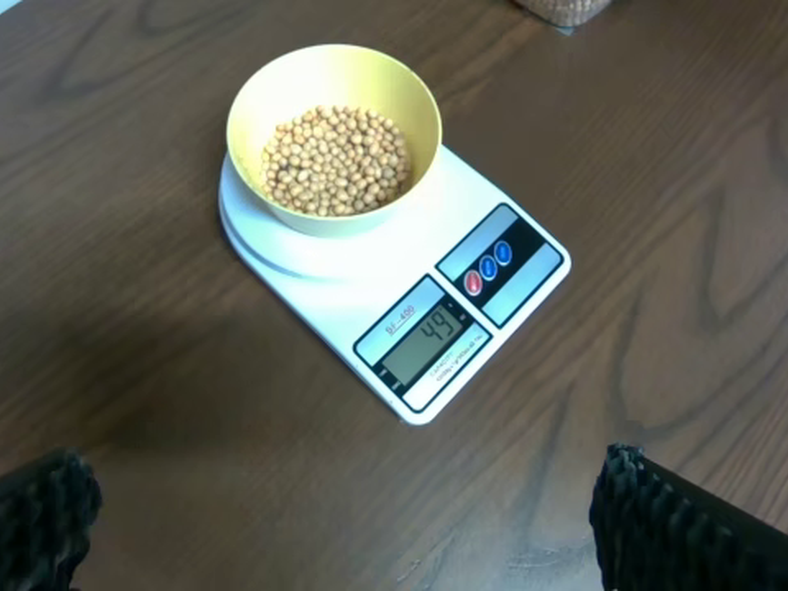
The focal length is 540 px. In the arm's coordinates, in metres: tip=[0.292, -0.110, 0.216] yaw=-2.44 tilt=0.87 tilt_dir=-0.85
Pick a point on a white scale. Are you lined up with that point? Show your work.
White scale: at (468, 312)
Spot straight below the gripper: (355, 514)
Error right in the image ≈ 0.068 m
Error up in the image ≈ 0.113 m
Image right, in the arm's axes = (cos(yaw), sin(yaw)) = (cos(-2.44), sin(-2.44)) = (-0.764, -0.645)
Image up, in the arm's axes = (-sin(yaw), cos(yaw)) = (0.645, -0.764)
Move = error right * image right + error up * image up = 0.068 * (-0.764, -0.645) + 0.113 * (0.645, -0.764) = (0.021, -0.130) m
New position = tip + move = (0.292, -0.110) + (0.021, -0.130) = (0.313, -0.240) m
Length of the move = sqrt(0.021^2 + (-0.130)^2) = 0.132 m
Lined up (within 0.02 m)? 0.132 >= 0.02, so no
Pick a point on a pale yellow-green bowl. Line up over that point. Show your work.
Pale yellow-green bowl: at (334, 137)
Spot straight below the gripper: (355, 514)
Error right in the image ≈ -0.014 m
Error up in the image ≈ 0.215 m
Image right, in the arm's axes = (cos(yaw), sin(yaw)) = (cos(-2.44), sin(-2.44)) = (-0.764, -0.645)
Image up, in the arm's axes = (-sin(yaw), cos(yaw)) = (0.645, -0.764)
Move = error right * image right + error up * image up = -0.014 * (-0.764, -0.645) + 0.215 * (0.645, -0.764) = (0.149, -0.155) m
New position = tip + move = (0.292, -0.110) + (0.149, -0.155) = (0.441, -0.265) m
Length of the move = sqrt(0.149^2 + (-0.155)^2) = 0.215 m
Lined up already (within 0.02 m)? 0.215 >= 0.02, so no
